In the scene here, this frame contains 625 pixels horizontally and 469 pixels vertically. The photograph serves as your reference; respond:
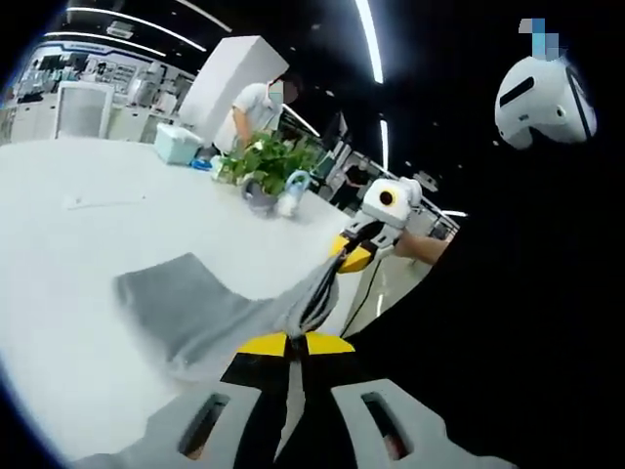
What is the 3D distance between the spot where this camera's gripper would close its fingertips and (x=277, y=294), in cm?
31.5

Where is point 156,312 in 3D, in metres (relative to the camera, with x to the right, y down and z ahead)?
(-0.209, 0.106, 0.226)

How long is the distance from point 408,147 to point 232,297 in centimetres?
476.3

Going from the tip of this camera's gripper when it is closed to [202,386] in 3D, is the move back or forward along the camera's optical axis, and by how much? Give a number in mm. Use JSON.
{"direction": "back", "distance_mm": 74}

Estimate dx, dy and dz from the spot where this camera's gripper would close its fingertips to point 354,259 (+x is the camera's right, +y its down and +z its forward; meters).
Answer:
(0.064, -0.024, 0.125)

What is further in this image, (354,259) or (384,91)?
(384,91)

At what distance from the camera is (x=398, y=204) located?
286 millimetres

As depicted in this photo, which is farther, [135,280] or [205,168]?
[205,168]

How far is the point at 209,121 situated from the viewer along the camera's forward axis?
8.685 feet

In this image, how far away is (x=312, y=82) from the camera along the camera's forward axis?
11.047ft

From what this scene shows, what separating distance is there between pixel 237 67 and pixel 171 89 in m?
2.989

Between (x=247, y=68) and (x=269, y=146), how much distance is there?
2.959m

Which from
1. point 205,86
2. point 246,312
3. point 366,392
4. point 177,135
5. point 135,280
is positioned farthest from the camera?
point 205,86

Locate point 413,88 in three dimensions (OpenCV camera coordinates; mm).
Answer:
(1564, -2120, 2057)

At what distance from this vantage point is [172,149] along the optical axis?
67.1 centimetres

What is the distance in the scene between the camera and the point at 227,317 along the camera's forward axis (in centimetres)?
29.9

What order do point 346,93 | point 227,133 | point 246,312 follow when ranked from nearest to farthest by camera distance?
1. point 246,312
2. point 227,133
3. point 346,93

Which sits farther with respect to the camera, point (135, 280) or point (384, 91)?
point (384, 91)

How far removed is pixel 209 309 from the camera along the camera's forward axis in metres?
0.293

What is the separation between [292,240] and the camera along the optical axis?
71.5cm

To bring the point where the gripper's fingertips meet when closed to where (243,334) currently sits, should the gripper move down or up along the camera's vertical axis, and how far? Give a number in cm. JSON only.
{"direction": "down", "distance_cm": 9.8}

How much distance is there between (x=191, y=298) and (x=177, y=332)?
7.4cm

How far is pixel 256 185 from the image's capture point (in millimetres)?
819

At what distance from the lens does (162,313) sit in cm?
23.2

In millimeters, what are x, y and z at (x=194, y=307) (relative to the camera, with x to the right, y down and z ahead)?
(-170, 109, 279)

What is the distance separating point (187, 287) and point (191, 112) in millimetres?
3658

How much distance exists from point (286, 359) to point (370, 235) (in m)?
0.262
